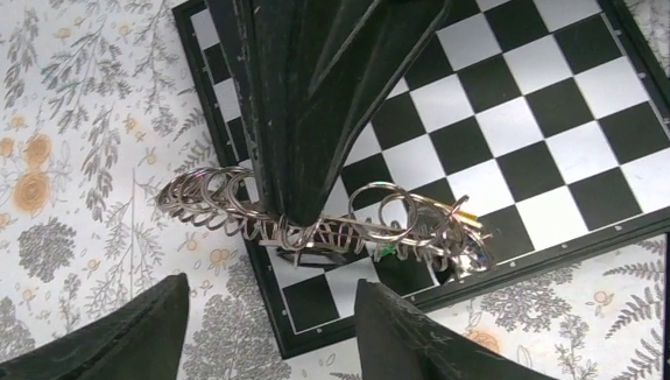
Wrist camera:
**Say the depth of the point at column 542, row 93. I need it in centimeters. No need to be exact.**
Around 38 cm

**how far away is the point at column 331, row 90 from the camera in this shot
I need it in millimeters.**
Around 136 mm

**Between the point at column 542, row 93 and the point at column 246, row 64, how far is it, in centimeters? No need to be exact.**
Around 31 cm

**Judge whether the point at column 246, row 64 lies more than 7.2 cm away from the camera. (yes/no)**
Yes

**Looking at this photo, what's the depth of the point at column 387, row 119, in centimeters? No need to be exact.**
Around 39 cm

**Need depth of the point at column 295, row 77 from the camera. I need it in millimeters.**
Around 121 mm

